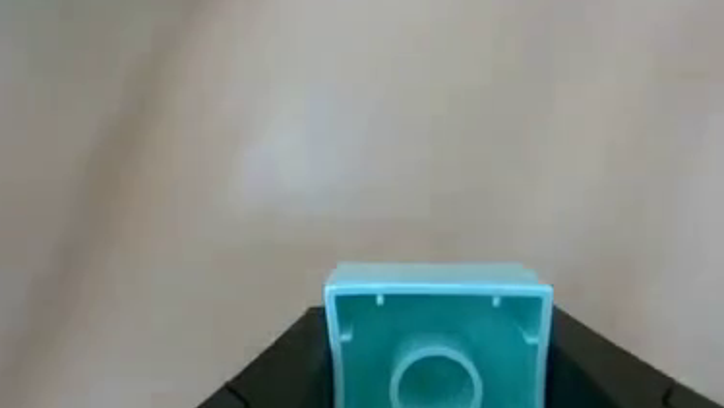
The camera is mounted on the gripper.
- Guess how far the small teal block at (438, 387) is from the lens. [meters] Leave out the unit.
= 0.087
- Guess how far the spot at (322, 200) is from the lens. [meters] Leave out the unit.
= 0.136
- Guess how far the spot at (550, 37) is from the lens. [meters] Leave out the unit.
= 0.149
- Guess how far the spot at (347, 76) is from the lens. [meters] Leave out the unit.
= 0.135
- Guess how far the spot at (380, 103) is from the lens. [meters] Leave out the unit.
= 0.138
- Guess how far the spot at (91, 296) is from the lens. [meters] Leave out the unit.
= 0.124
